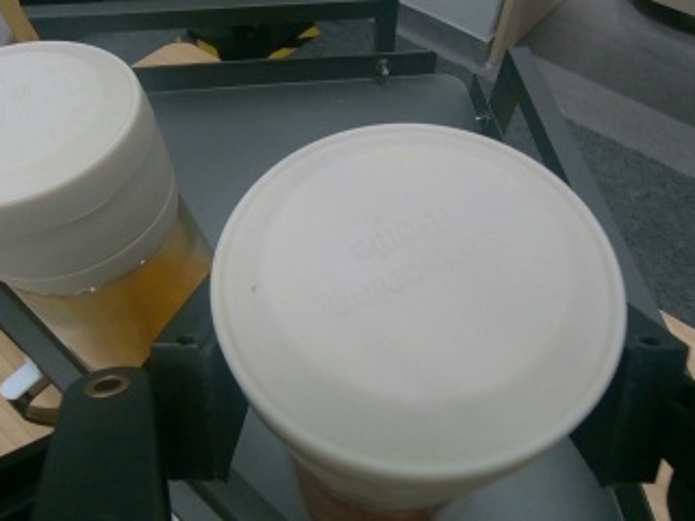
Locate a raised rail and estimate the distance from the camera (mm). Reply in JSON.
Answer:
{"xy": [541, 120], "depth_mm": 219}

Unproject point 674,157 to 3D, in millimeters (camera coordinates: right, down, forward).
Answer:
(942, -298, 1345)

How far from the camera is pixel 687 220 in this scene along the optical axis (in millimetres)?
1218

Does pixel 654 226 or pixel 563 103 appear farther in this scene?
pixel 563 103

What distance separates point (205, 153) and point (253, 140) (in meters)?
0.03

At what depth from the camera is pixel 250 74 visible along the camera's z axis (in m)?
0.31

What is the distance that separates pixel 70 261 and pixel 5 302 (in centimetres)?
13.4

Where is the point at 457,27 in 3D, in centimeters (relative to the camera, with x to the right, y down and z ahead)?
(38.5, -82.0, 164.9)

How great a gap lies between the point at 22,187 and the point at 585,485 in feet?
0.69

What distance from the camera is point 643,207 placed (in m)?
1.24

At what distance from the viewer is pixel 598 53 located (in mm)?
1617

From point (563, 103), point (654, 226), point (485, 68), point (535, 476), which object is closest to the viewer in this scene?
point (535, 476)

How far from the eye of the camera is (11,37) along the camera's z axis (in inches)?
5.99

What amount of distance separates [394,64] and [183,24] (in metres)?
0.13

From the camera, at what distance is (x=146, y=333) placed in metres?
0.14

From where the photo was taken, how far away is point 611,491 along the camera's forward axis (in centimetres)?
18.5

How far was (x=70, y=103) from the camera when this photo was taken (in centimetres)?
10.6

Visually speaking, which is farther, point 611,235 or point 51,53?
point 611,235
